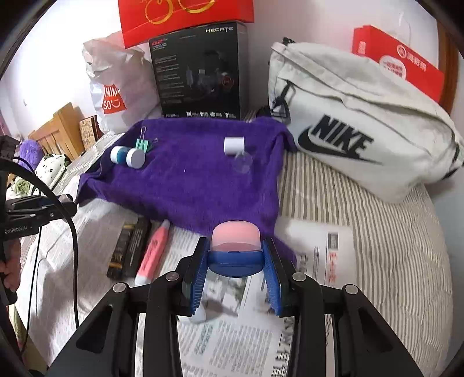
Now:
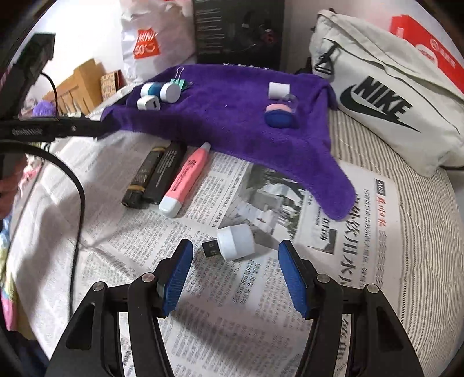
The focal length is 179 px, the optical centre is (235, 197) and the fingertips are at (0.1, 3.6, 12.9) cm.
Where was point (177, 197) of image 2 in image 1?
[146, 275]
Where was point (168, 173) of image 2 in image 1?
[137, 252]
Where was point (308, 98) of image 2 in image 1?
[265, 147]
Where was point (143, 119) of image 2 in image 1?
[112, 193]
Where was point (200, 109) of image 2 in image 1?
[163, 176]
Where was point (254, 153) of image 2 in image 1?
[206, 227]
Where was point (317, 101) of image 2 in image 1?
[272, 152]
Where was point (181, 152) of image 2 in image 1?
[147, 230]
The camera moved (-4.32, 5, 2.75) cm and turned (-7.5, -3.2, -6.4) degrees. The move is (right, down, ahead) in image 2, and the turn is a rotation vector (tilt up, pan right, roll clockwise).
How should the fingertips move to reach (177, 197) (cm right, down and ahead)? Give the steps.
Same point in image 1: (146, 275)
Lens distortion: too large to triangulate
Depth ≈ 14.4 cm
Right of the camera ≈ -4.9 cm
Down from the camera ≈ 0.0 cm
Offset = (right, down, depth) − fingertips = (-4.9, 0.0, 14.4) − (0.1, 3.6, 12.9) = (-5.0, -3.6, 1.5) cm
Between the fingers? no
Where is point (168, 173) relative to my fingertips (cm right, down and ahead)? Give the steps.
Same point in image 1: (137, 252)
Lens distortion: too large to triangulate
Depth ≈ 16.1 cm
Right of the camera ≈ -6.5 cm
Down from the camera ≈ -2.3 cm
Offset = (right, down, depth) − fingertips = (-6.5, -2.3, 16.1) − (0.1, 3.6, 12.9) = (-6.6, -5.9, 3.2) cm
Between the fingers? no
